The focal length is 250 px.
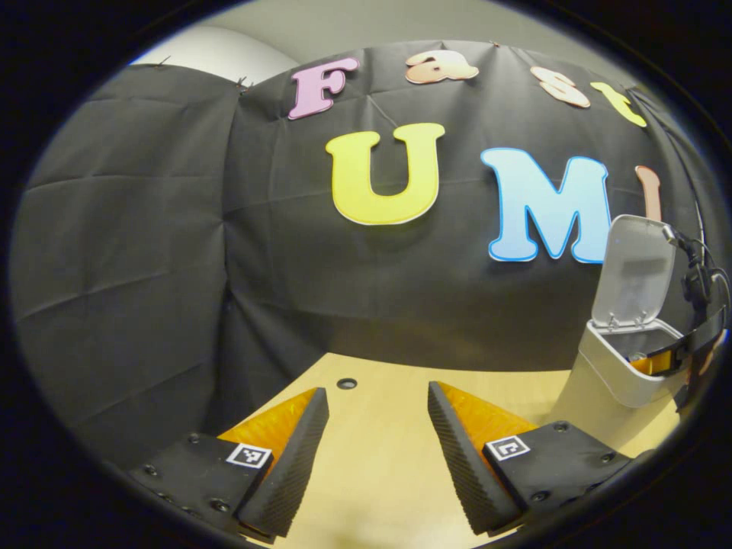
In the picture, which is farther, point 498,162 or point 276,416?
point 498,162

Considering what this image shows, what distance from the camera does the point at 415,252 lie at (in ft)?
1.992

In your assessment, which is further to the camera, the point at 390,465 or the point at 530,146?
the point at 530,146

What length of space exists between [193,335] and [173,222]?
46.1 cm

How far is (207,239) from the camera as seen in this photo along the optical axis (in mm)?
779

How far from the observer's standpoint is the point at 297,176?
0.699m

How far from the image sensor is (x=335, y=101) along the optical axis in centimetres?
63.7

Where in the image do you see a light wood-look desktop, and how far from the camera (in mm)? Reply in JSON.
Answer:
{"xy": [378, 457], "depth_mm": 348}

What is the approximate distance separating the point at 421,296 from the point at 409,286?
0.042 m

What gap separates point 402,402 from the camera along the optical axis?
0.525 m

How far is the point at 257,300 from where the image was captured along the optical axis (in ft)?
2.685

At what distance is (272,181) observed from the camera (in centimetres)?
73.1

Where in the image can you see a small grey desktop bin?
(618, 374)

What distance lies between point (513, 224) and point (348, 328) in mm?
564

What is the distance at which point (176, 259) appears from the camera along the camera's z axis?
65.9 cm

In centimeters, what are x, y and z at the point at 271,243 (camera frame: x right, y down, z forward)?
(-31.5, -11.7, 76.1)

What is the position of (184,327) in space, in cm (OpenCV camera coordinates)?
(-64.3, 20.6, 66.8)

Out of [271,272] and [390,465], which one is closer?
[390,465]

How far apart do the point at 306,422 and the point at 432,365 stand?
2.080ft
